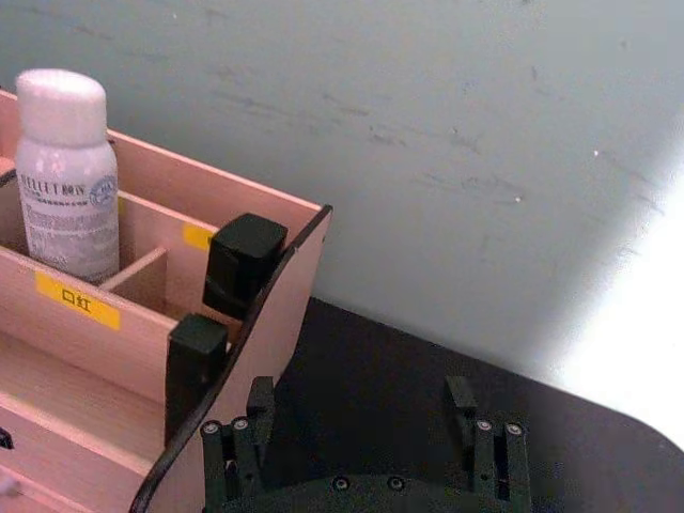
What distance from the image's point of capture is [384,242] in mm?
388

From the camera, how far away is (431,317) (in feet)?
1.352

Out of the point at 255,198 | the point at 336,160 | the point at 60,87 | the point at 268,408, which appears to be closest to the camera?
the point at 268,408

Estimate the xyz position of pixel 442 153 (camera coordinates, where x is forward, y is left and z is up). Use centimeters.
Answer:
(33.9, -8.4, 8.3)

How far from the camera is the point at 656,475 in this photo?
0.336 meters

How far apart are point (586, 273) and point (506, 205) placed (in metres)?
0.091

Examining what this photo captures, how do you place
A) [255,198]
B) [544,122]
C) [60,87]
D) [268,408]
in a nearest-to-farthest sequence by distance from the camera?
1. [268,408]
2. [60,87]
3. [255,198]
4. [544,122]

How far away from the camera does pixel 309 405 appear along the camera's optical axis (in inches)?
12.22

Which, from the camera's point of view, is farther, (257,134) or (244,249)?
(257,134)

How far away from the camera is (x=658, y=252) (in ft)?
1.089

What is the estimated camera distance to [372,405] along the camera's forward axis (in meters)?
0.325

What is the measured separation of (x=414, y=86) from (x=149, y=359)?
263 mm

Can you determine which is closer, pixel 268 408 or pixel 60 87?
pixel 268 408

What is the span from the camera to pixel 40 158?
19.5 centimetres

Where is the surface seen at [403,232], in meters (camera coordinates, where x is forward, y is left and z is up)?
(0.379, -0.057, 0.022)

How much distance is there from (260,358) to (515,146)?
0.246 meters

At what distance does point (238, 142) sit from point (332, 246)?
0.128 meters

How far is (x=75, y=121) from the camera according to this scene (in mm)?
192

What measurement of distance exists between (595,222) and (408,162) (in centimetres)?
15.7

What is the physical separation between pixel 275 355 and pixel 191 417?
10.7 centimetres

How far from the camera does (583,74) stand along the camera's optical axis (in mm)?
291

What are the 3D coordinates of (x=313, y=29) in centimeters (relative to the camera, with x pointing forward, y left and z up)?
(32.1, 2.0, 17.5)

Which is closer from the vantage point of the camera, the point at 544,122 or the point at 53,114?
the point at 53,114
